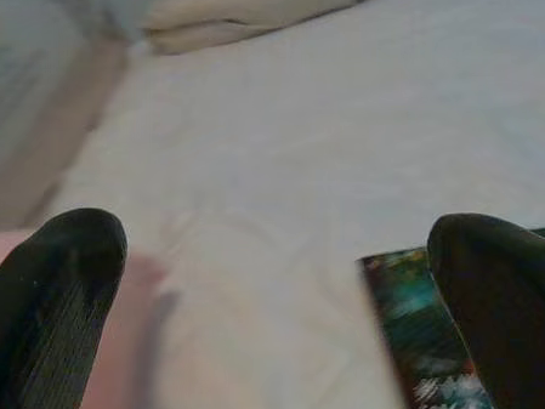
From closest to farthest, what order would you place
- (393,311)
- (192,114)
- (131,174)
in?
(393,311)
(131,174)
(192,114)

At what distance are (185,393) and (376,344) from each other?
0.449 feet

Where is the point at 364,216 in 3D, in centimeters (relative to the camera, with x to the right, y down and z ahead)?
(8.4, 1.1, 46.3)

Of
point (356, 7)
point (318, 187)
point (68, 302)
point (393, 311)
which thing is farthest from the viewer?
point (356, 7)

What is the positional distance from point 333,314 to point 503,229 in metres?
0.297

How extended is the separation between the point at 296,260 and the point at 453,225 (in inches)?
13.30

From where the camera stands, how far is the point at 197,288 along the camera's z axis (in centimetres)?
43.3

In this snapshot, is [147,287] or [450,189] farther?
[450,189]

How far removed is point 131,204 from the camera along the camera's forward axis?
577 millimetres

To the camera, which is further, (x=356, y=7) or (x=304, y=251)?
(x=356, y=7)

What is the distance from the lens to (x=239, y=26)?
3.184 ft

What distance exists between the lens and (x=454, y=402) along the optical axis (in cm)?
29.6

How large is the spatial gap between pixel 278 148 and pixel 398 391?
14.01 inches

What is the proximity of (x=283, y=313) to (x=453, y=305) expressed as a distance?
0.973 ft

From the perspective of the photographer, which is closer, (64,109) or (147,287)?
(147,287)

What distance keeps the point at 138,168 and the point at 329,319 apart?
0.381 m

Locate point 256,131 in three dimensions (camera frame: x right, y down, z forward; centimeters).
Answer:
(-2.2, -9.7, 66.2)

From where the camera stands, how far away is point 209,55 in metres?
0.954

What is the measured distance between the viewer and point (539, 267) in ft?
0.245

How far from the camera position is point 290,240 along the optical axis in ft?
1.503

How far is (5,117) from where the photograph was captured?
65.5 centimetres

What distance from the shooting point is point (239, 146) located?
0.638m

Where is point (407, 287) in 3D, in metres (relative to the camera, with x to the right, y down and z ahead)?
(0.097, 0.059, 0.368)
